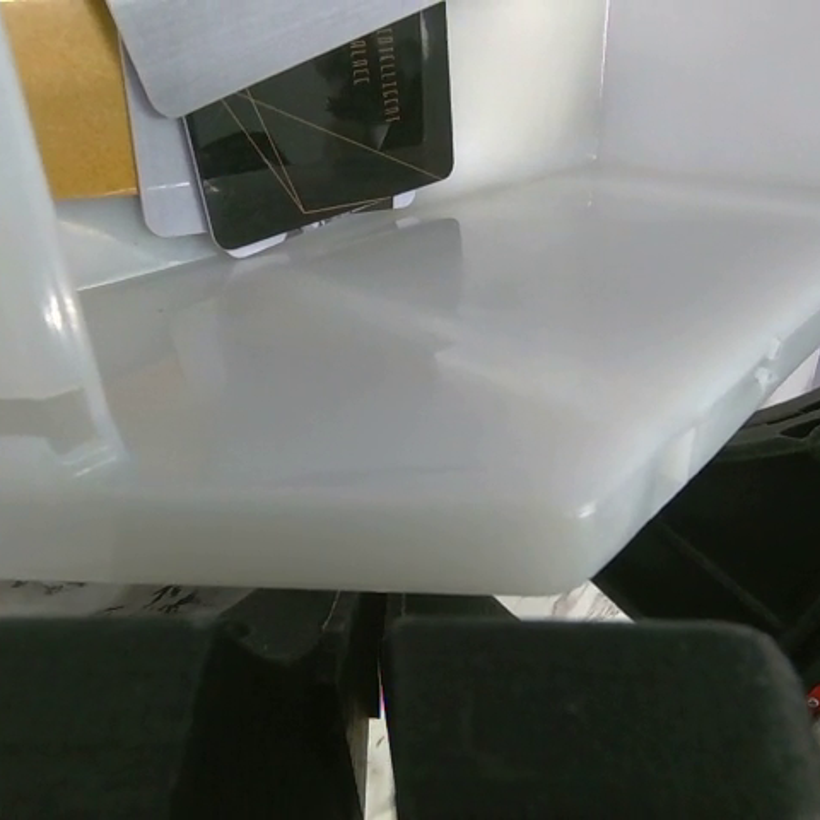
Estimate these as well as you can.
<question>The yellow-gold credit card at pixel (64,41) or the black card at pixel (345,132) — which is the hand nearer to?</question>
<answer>black card</answer>
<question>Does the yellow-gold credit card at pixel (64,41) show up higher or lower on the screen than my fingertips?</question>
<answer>higher</answer>
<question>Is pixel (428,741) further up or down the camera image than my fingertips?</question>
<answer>down</answer>
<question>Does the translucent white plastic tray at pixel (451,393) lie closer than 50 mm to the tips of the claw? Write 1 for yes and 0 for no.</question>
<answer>0</answer>
